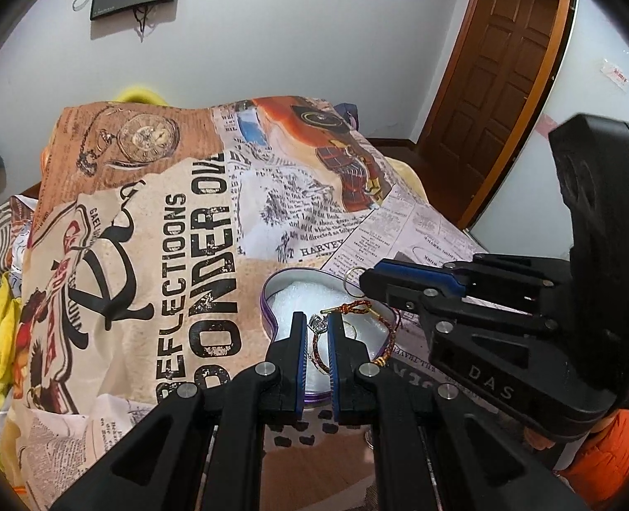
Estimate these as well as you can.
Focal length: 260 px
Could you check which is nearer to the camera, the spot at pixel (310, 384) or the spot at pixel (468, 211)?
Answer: spot at pixel (310, 384)
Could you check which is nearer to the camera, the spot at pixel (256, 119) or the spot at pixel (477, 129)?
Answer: spot at pixel (256, 119)
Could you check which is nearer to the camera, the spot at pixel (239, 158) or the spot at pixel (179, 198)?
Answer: spot at pixel (179, 198)
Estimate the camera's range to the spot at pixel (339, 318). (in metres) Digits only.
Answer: 0.114
